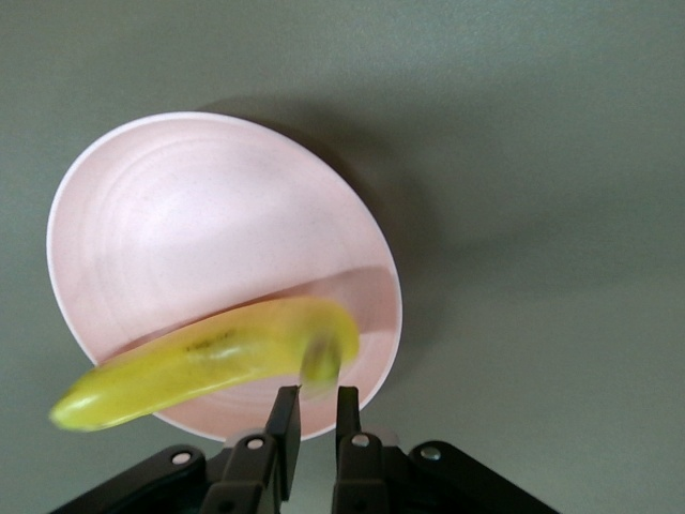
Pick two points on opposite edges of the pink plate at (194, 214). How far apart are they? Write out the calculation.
True size ~ 18.5 cm
Opposite edges: (49, 222), (396, 277)
Apparent size = sqrt((396 - 49)**2 + (277 - 222)**2) = 351 px
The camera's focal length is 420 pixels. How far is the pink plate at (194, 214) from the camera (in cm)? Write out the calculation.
Distance = focal length * true size / apparent size = 420 * 18.5 / 351 = 22.1 cm
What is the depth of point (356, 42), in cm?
18.8
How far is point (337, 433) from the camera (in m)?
0.124
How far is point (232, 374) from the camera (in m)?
0.179
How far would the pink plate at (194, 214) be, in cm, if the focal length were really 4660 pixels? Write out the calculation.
Distance = focal length * true size / apparent size = 4660 * 18.5 / 351 = 245.6 cm
